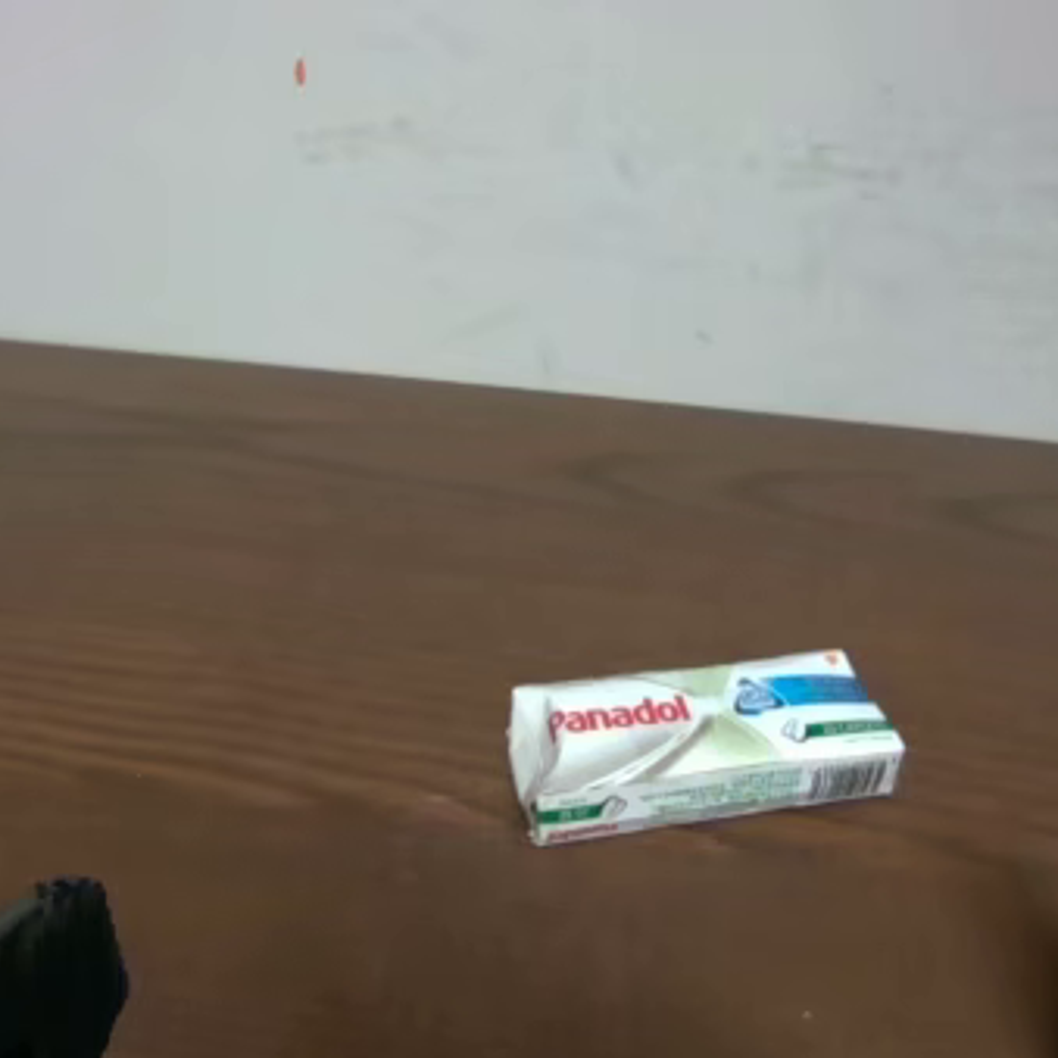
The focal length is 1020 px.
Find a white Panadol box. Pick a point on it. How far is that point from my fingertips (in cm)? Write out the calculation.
Where the fingertips would meet: at (566, 923), depth ≈ 9.5 cm
White Panadol box: at (710, 744), depth ≈ 31.9 cm
Forward = object depth - fingertip depth = 31.9 - 9.5 = 22.4 cm
Right of the fingertips ≈ 4.3 cm
Down from the fingertips ≈ 2.3 cm
Total distance = √(forward² + right² + down²) = √(22.4² + 4.3² + 2.3²) = 22.9 cm
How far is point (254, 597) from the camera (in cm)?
41.8
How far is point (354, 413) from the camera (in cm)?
57.4
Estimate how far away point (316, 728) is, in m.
0.355
